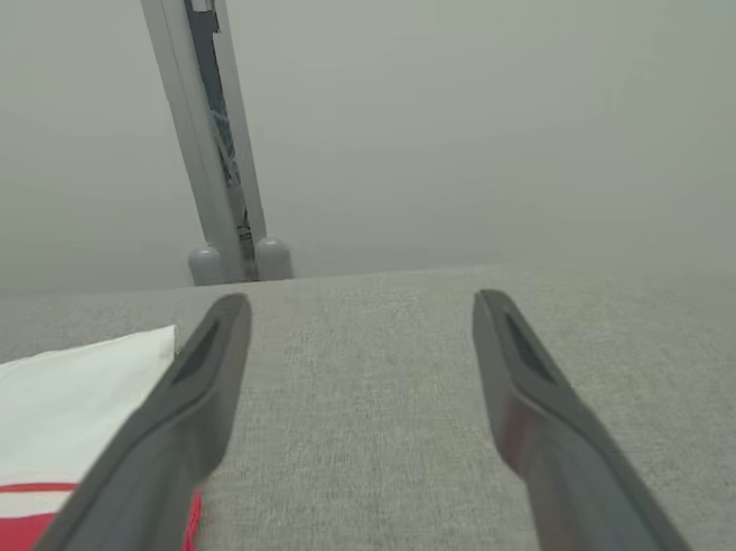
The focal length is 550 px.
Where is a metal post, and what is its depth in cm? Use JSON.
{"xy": [187, 59], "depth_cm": 53.5}
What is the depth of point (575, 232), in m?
0.647
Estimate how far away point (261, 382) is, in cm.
26.6
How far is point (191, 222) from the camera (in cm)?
62.3
